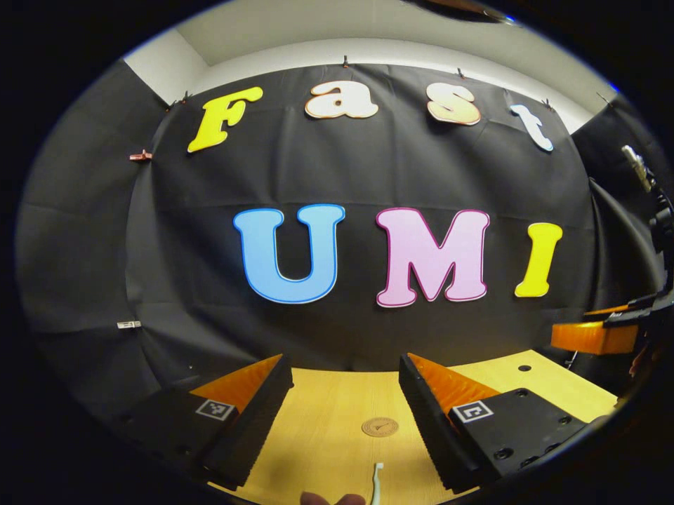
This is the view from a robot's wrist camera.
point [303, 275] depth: 0.645 metres
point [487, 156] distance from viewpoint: 0.542 metres
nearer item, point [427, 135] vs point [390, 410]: point [390, 410]
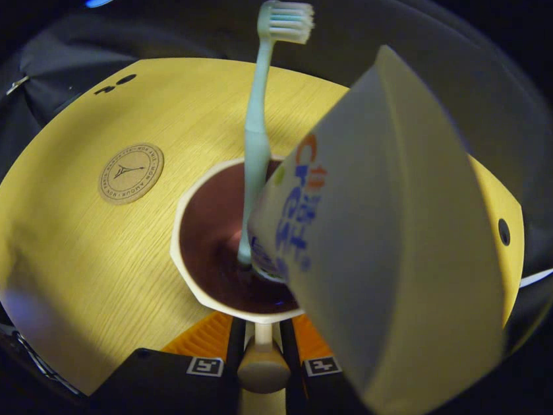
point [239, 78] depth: 0.304 metres
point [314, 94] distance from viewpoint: 0.285 metres
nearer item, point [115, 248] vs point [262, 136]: point [262, 136]
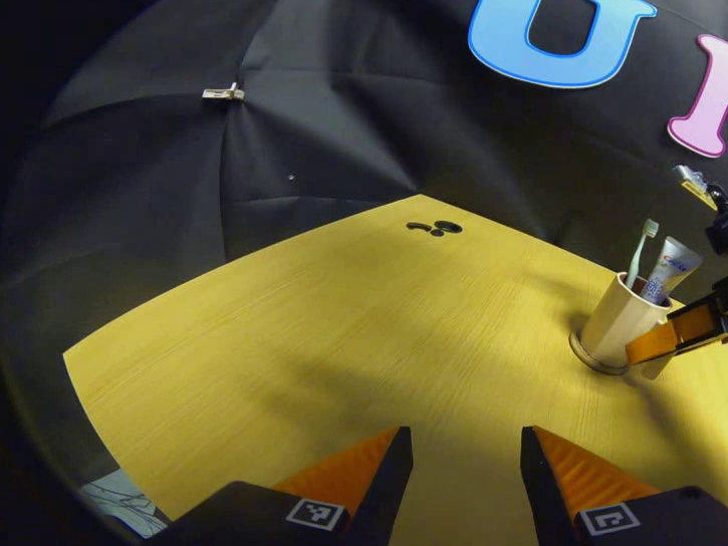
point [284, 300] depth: 0.342 metres
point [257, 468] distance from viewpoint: 0.174 metres
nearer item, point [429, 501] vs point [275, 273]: point [429, 501]
